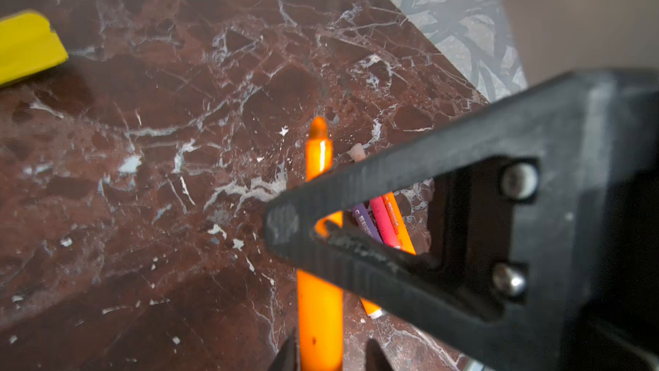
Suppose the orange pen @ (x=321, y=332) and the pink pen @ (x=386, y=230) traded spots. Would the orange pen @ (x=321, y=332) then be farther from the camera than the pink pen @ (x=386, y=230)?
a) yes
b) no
a

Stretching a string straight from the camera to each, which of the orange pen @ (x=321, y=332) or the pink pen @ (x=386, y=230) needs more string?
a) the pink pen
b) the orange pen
a

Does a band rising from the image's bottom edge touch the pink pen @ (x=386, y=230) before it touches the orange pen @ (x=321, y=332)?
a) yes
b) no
b

